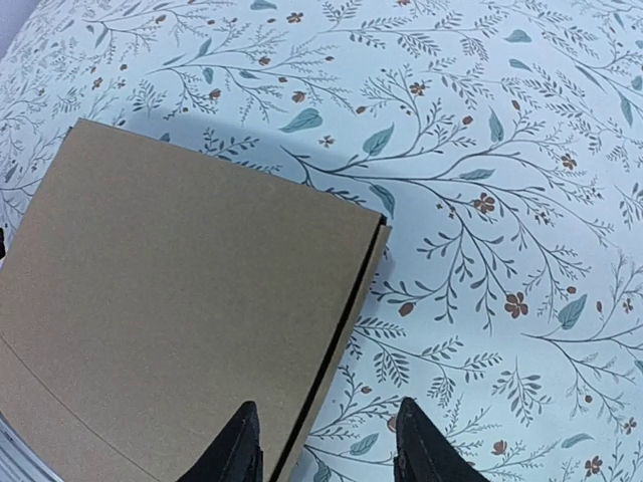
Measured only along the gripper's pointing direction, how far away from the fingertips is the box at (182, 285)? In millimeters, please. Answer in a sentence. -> The approach-axis offset between the TCP and the box is 88 millimeters.
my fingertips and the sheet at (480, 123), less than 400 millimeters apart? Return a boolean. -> True
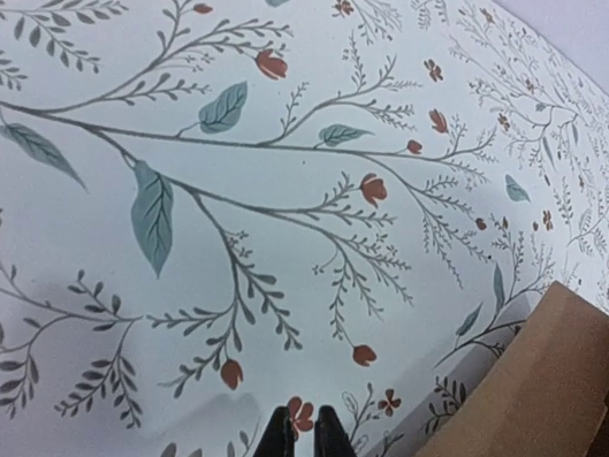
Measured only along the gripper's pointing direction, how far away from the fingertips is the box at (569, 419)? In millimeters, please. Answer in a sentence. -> The approach-axis offset between the TCP and the box is 25 millimeters.
